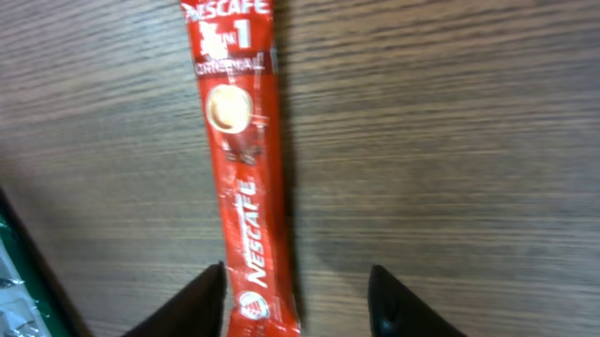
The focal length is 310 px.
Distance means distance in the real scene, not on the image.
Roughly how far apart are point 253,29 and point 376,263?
0.095m

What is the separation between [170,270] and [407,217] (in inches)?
4.59

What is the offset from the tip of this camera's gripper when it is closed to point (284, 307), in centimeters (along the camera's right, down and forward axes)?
(-0.5, 2.1, 2.5)

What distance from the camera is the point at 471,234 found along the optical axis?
106 mm

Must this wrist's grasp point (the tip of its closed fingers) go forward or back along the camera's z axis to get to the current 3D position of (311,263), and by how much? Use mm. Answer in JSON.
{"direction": "forward", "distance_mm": 33}

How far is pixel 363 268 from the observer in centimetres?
12.1

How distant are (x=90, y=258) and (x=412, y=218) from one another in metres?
0.169

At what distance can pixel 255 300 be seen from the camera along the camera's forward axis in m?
0.120

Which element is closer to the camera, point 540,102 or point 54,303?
point 540,102

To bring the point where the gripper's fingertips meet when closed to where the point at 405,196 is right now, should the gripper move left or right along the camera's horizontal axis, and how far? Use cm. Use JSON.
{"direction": "right", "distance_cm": 3.9}

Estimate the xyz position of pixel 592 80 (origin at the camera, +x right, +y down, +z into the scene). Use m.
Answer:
(0.082, -0.024, 0.084)

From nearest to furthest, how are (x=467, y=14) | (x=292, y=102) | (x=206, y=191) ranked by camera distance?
(x=467, y=14) → (x=292, y=102) → (x=206, y=191)

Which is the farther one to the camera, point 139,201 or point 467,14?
point 139,201

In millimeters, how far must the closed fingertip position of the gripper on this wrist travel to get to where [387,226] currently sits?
41

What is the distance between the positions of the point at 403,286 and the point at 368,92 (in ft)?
0.199

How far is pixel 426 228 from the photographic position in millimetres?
110

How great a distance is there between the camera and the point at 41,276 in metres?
0.181

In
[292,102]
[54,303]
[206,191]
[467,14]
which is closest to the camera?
[467,14]

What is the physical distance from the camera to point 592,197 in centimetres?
9.2

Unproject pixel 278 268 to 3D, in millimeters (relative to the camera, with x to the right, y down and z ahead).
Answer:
(-7, 38, 115)

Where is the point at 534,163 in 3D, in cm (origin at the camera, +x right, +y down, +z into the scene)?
(7.4, -0.1, 9.4)

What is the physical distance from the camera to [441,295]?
11.5 cm

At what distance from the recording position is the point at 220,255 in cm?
14.0

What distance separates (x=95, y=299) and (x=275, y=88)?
6.68 inches

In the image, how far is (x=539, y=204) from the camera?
97 mm

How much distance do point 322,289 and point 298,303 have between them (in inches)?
0.56
